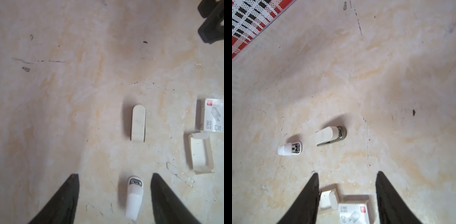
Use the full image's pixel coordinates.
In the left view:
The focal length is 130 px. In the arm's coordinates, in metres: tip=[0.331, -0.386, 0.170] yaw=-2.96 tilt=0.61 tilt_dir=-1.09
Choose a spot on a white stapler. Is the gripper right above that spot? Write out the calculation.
White stapler: at (134, 194)
Where the gripper would land: (130, 144)
Offset right in the image ≈ 0.008 m
Offset up in the image ≈ -0.070 m
Image right, in the arm's axes = (cos(yaw), sin(yaw)) = (cos(-2.96), sin(-2.96)) = (-0.984, -0.181)
Image up, in the arm's axes = (-sin(yaw), cos(yaw)) = (0.181, -0.984)
Move = offset right × image right + offset up × image up = 0.008 × (-0.984, -0.181) + (-0.070) × (0.181, -0.984) = (-0.021, 0.067) m
Target = tip + move = (0.331, -0.386) + (-0.021, 0.067) = (0.310, -0.319) m
Length of the move = √((-0.021)² + 0.067²) = 0.070 m
Lined up (within 0.02 m)? 0.070 ≥ 0.02, so no
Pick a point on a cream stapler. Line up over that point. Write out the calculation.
Cream stapler: at (138, 123)
Where the gripper would land: (130, 144)
Offset right in the image ≈ 0.016 m
Offset up in the image ≈ 0.039 m
Image right, in the arm's axes = (cos(yaw), sin(yaw)) = (cos(-2.96), sin(-2.96)) = (-0.984, -0.181)
Image up, in the arm's axes = (-sin(yaw), cos(yaw)) = (0.181, -0.984)
Move = offset right × image right + offset up × image up = 0.016 × (-0.984, -0.181) + 0.039 × (0.181, -0.984) = (-0.009, -0.041) m
Target = tip + move = (0.331, -0.386) + (-0.009, -0.041) = (0.322, -0.427) m
Length of the move = √((-0.009)² + (-0.041)²) = 0.042 m
Lined up already (within 0.02 m)? 0.042 ≥ 0.02, so no
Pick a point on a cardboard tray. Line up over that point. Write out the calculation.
Cardboard tray: at (201, 153)
Where the gripper would land: (130, 144)
Offset right in the image ≈ 0.129 m
Offset up in the image ≈ -0.012 m
Image right, in the arm's axes = (cos(yaw), sin(yaw)) = (cos(-2.96), sin(-2.96)) = (-0.984, -0.181)
Image up, in the arm's axes = (-sin(yaw), cos(yaw)) = (0.181, -0.984)
Move = offset right × image right + offset up × image up = 0.129 × (-0.984, -0.181) + (-0.012) × (0.181, -0.984) = (-0.129, -0.012) m
Target = tip + move = (0.331, -0.386) + (-0.129, -0.012) = (0.202, -0.398) m
Length of the move = √((-0.129)² + (-0.012)²) = 0.130 m
Lined up already (within 0.02 m)? 0.130 ≥ 0.02, so no
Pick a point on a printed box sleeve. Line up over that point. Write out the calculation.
Printed box sleeve: at (211, 115)
Where the gripper would land: (130, 144)
Offset right in the image ≈ 0.143 m
Offset up in the image ≈ 0.052 m
Image right, in the arm's axes = (cos(yaw), sin(yaw)) = (cos(-2.96), sin(-2.96)) = (-0.984, -0.181)
Image up, in the arm's axes = (-sin(yaw), cos(yaw)) = (0.181, -0.984)
Move = offset right × image right + offset up × image up = 0.143 × (-0.984, -0.181) + 0.052 × (0.181, -0.984) = (-0.131, -0.077) m
Target = tip + move = (0.331, -0.386) + (-0.131, -0.077) = (0.200, -0.463) m
Length of the move = √((-0.131)² + (-0.077)²) = 0.152 m
Lined up already (within 0.02 m)? 0.152 ≥ 0.02, so no
